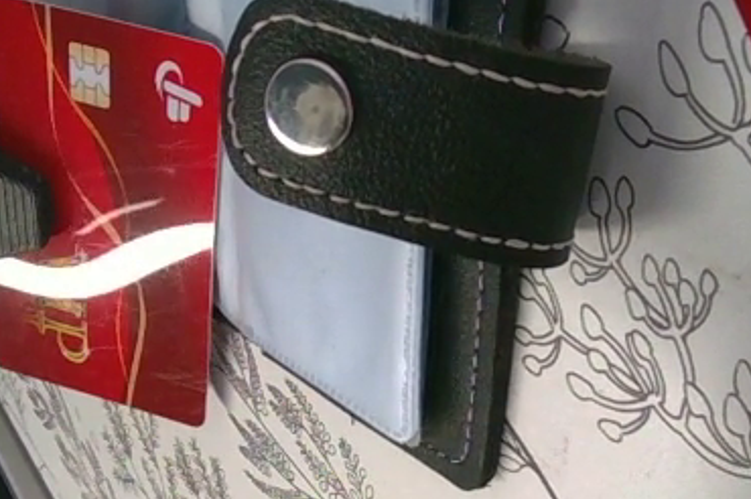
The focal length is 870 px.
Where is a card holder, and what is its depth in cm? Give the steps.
Position in the image: (411, 128)
Edges: (225, 106), (584, 187)
Apparent span = √((584 − 225)² + (187 − 106)²) = 368 px
Actual span ≈ 3.8 cm
Depth = focal length × actual span ÷ apparent span = 870 × 3.8 ÷ 368 = 9.0 cm
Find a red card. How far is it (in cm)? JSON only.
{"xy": [94, 102], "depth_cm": 16.1}
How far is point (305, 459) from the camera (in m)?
0.17
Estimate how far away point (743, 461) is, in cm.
9.6
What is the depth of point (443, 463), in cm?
13.2
